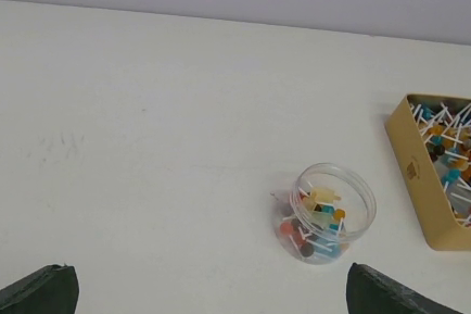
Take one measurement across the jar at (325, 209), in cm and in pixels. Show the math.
True size ≈ 10.5 cm
Edges: (284, 248), (360, 178)
Size in pixels = √((360 - 284)² + (248 - 178)²) = 103 px
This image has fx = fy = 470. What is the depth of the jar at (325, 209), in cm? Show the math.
Distance = focal length × true size / size in pixels = 470 × 10.5 / 103 = 47.9 cm
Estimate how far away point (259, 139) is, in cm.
55.3
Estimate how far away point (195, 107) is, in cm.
56.3
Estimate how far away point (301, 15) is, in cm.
67.2
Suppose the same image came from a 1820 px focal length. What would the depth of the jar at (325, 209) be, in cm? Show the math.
Distance = focal length × true size / size in pixels = 1820 × 10.5 / 103 = 185.5 cm
